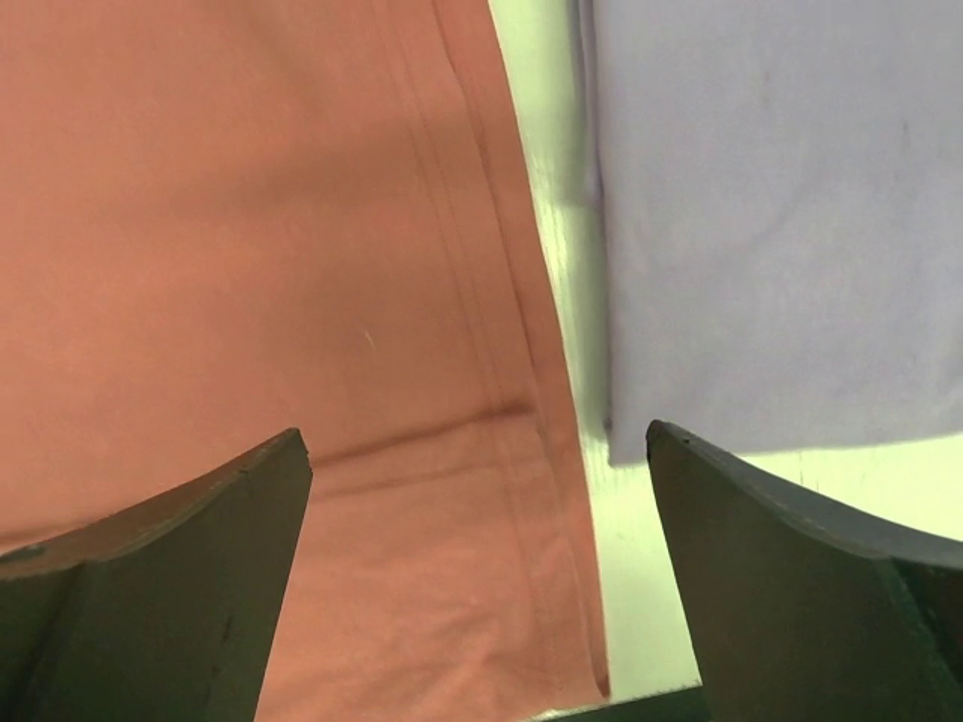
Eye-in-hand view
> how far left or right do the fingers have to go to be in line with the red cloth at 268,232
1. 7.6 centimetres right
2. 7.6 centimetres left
2.
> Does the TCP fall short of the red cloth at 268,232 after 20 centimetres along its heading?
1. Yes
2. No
2.
